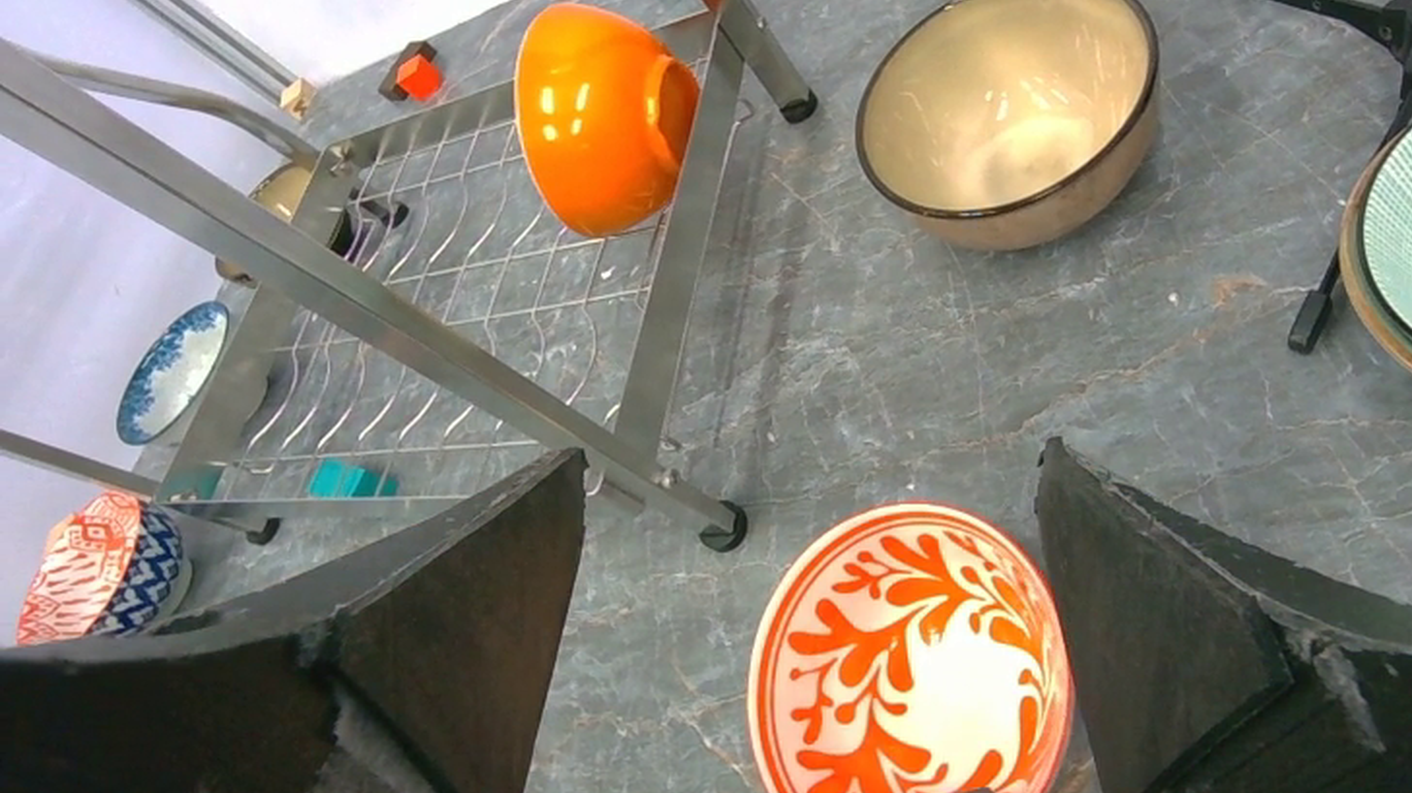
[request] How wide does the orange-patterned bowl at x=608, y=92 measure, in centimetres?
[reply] About 8.0cm.
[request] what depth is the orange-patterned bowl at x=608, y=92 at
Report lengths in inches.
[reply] About 15.2in.
